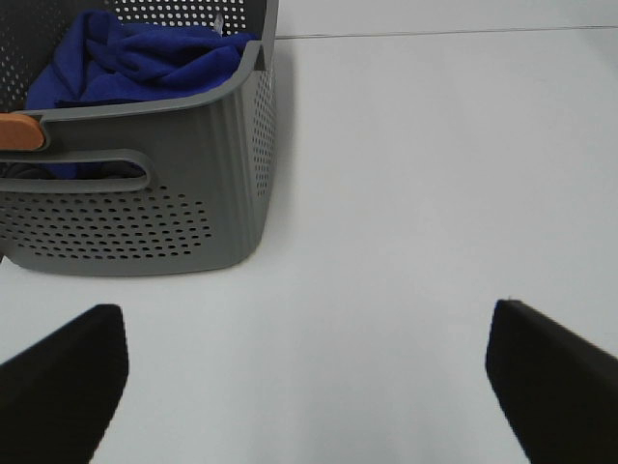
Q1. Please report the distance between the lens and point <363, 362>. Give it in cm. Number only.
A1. 37.0

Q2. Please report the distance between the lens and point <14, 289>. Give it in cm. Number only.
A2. 41.5

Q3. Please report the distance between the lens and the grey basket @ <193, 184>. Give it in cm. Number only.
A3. 33.5

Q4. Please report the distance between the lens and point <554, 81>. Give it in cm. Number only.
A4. 61.5

